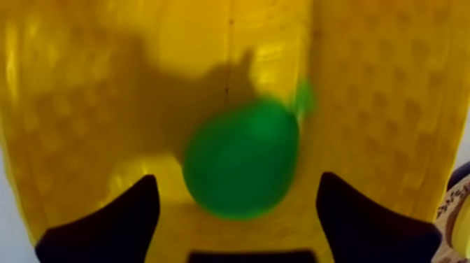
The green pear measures 0.088 m across.
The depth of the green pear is 0.183 m.
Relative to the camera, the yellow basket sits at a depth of 0.120 m.
